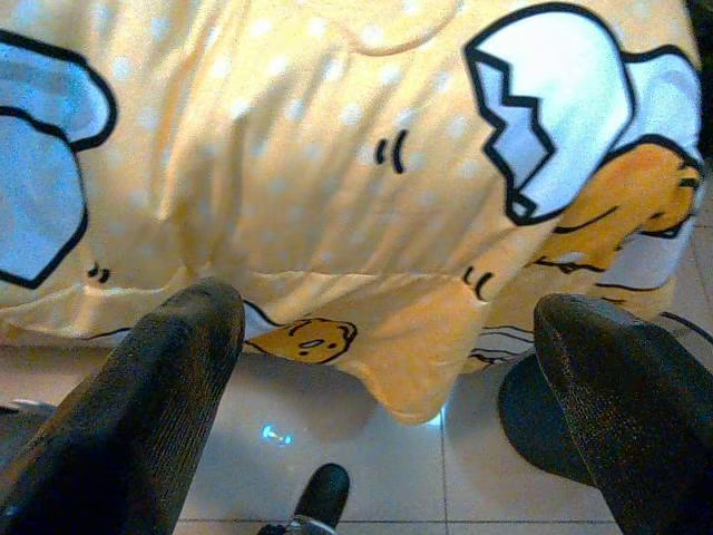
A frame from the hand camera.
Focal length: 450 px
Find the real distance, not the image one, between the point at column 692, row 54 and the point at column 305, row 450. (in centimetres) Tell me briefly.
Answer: The point at column 692, row 54 and the point at column 305, row 450 are 68.3 centimetres apart.
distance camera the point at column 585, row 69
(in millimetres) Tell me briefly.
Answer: The estimated depth of the point at column 585, row 69 from the camera is 243 millimetres.
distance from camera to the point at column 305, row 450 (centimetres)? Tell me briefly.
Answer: The point at column 305, row 450 appears at a camera distance of 72.4 centimetres.
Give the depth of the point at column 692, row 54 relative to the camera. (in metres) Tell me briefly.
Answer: From the viewpoint of this photo, the point at column 692, row 54 is 0.280 metres away.
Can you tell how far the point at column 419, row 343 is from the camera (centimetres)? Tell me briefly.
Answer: The depth of the point at column 419, row 343 is 41.5 centimetres.
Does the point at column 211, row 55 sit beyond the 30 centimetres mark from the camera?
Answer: No.
